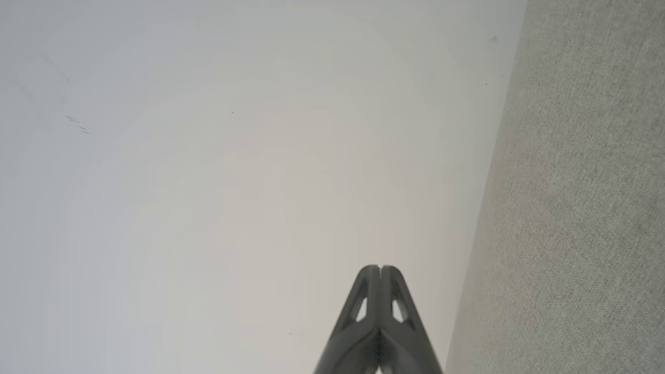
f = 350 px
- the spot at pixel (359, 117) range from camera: 53 cm
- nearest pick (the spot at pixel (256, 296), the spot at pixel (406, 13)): The spot at pixel (406, 13)
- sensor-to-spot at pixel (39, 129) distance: 56 cm
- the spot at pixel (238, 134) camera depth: 55 cm
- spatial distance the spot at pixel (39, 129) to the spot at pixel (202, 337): 44 cm
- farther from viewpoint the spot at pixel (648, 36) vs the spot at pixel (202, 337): The spot at pixel (202, 337)
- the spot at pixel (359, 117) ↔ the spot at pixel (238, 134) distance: 18 cm
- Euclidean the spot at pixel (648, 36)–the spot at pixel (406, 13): 38 cm
